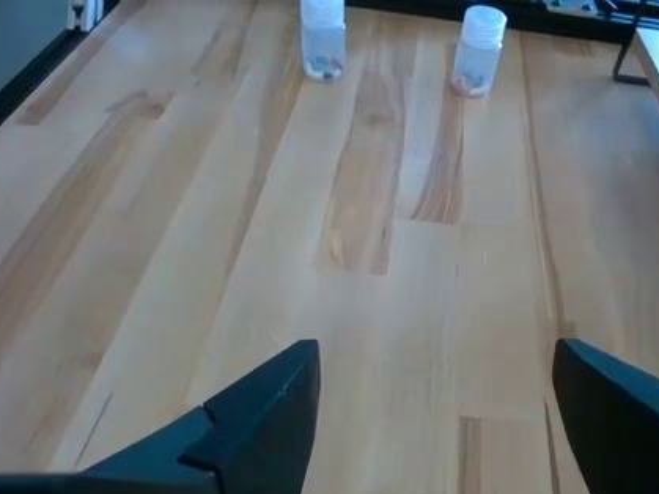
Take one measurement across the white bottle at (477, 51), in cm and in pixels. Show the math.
True size ≈ 3.4 cm
Opposite edges: (456, 46), (499, 56)
Size in pixels = √((499 − 456)² + (56 − 46)²) = 44 px
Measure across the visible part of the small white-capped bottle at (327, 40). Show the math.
True size ≈ 3.4 cm
Opposite edges: (301, 40), (345, 40)
Size in pixels = 345 − 301 = 44 px
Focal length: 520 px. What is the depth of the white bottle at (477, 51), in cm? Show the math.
Distance = focal length × true size ÷ size in pixels = 520 × 3.4 ÷ 44 = 40.2 cm
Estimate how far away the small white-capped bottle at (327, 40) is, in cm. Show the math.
Distance = focal length × true size ÷ size in pixels = 520 × 3.4 ÷ 44 = 40.2 cm
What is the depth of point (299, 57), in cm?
43.4
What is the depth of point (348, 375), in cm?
25.7
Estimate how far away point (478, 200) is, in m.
0.345
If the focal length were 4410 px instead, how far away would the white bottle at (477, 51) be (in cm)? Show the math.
Distance = focal length × true size ÷ size in pixels = 4410 × 3.4 ÷ 44 = 340.8 cm
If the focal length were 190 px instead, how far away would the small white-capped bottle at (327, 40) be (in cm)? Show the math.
Distance = focal length × true size ÷ size in pixels = 190 × 3.4 ÷ 44 = 14.7 cm
